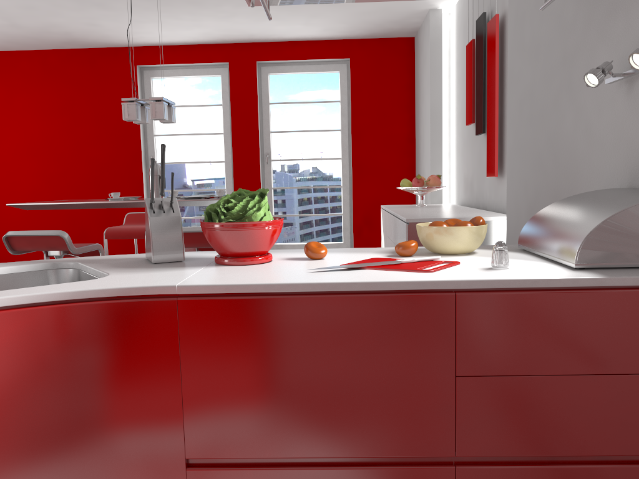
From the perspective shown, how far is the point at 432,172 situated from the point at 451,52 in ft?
3.62

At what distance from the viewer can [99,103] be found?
19.8 ft

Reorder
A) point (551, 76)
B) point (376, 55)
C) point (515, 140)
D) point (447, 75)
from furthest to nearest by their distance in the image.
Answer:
point (376, 55), point (447, 75), point (515, 140), point (551, 76)

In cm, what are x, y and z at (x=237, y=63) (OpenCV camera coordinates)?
(-88, -189, 594)

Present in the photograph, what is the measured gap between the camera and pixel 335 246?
20.4 feet

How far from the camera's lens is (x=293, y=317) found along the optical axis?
3.93 ft

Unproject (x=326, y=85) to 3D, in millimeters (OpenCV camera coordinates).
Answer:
(72, -1689, 6053)

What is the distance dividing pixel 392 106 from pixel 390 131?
0.89ft

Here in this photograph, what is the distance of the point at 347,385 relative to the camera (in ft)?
3.97

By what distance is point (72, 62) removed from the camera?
600 centimetres

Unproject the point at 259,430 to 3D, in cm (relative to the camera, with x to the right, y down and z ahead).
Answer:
(-13, 42, 123)

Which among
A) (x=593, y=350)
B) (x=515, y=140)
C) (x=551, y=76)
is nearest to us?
(x=593, y=350)

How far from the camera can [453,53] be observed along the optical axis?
495cm

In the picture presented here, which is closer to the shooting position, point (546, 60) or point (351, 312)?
point (351, 312)

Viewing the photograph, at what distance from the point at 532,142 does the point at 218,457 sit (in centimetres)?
187

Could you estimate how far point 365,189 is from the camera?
6033 mm

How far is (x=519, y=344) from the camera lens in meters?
1.19

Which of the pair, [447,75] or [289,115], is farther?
[289,115]

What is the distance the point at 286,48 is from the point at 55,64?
8.26 ft

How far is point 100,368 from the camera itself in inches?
47.2

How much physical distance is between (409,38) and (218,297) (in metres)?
5.30

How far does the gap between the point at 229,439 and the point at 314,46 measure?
5293 mm

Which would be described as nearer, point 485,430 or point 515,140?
point 485,430
